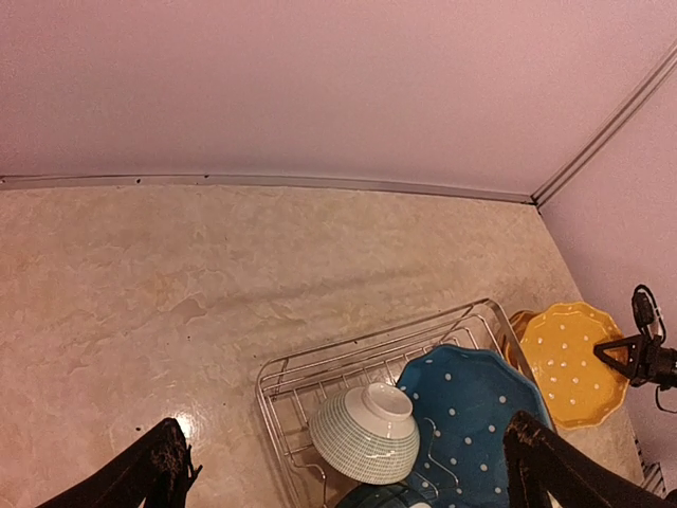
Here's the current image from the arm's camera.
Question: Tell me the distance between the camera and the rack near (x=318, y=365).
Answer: Close to 0.427 meters.

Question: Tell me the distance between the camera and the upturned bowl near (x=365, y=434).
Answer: Close to 0.290 meters.

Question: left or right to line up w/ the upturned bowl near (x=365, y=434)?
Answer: Right, I think.

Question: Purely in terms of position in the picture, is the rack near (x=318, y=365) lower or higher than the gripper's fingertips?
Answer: In the picture, the rack near (x=318, y=365) appears higher than the gripper's fingertips.

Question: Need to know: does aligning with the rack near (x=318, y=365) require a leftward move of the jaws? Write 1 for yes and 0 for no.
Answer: 1

